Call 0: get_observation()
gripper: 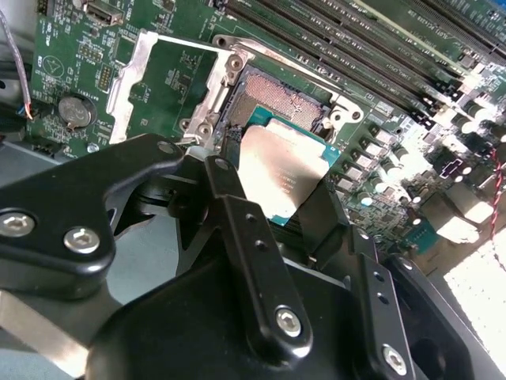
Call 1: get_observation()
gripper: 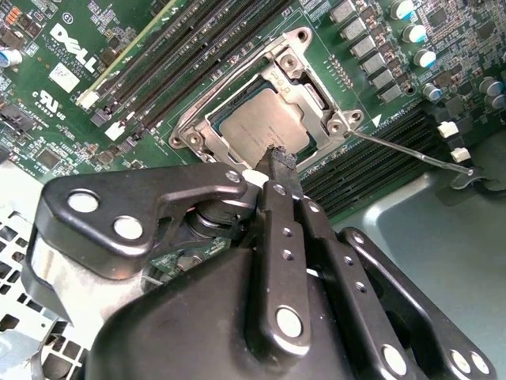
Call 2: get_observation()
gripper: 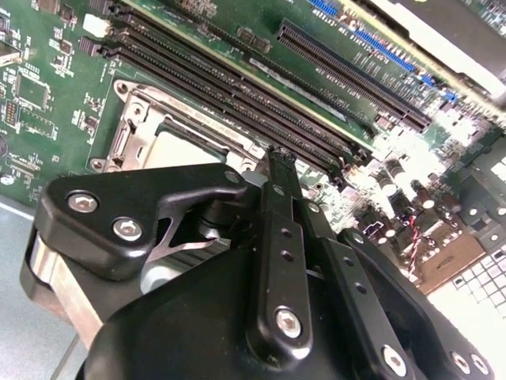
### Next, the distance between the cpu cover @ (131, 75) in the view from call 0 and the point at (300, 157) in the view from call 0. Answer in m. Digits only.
0.083

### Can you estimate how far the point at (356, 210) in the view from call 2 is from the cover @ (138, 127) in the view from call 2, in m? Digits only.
0.141

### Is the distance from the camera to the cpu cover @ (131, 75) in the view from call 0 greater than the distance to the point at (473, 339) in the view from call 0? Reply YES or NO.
YES

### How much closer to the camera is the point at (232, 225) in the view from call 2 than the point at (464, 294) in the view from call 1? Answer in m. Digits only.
0.037

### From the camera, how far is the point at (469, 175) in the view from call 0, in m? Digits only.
0.219

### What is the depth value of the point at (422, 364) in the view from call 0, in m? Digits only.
0.091

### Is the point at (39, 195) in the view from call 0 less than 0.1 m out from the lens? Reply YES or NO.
YES

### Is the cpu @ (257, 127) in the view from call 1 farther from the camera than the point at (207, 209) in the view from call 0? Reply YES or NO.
YES

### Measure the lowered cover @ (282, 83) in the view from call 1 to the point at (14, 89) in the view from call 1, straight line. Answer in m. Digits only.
0.152

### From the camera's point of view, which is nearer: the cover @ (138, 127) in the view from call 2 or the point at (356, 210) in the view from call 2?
cover @ (138, 127) in the view from call 2

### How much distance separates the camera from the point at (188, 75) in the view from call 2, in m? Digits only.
0.158

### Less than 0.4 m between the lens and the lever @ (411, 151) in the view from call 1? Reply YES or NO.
YES

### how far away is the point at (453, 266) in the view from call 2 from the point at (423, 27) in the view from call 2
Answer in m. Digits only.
0.150

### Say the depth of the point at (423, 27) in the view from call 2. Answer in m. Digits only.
0.082

